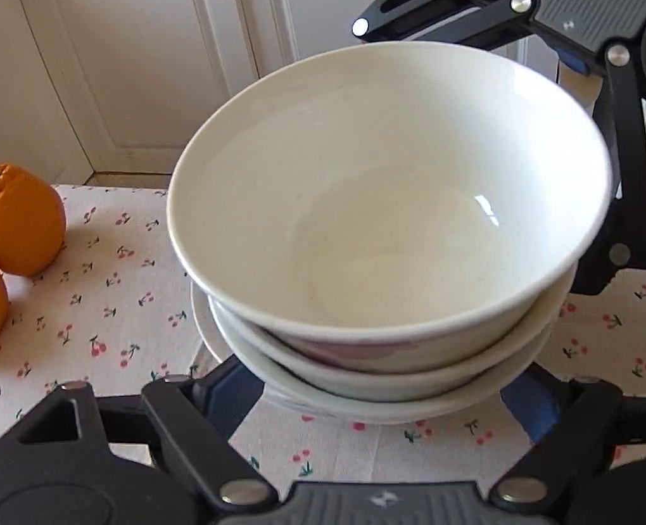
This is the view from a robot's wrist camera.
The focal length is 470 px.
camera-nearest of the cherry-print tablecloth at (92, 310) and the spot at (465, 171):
the spot at (465, 171)
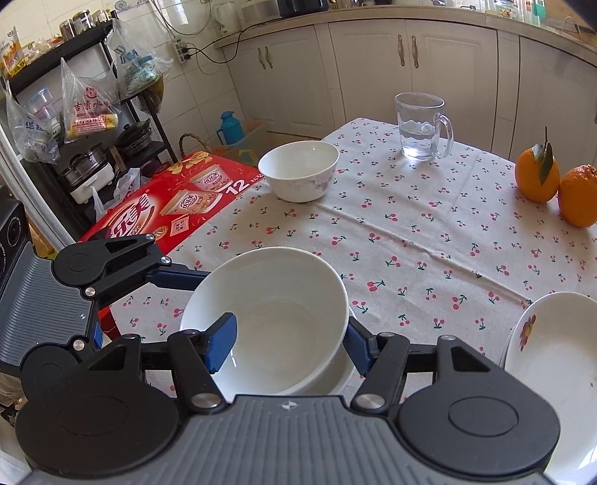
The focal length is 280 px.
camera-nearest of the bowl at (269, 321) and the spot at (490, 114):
the bowl at (269, 321)
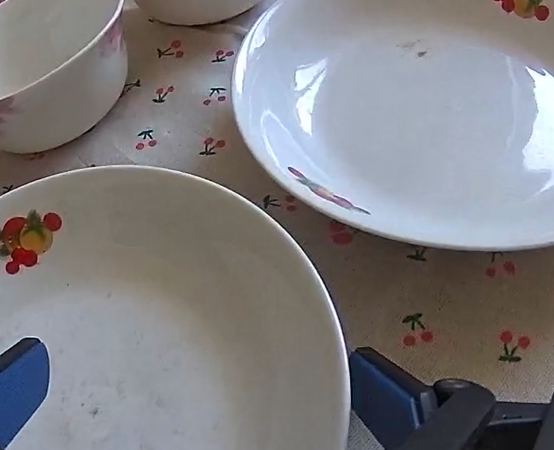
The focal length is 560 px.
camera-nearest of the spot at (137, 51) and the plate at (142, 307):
the plate at (142, 307)
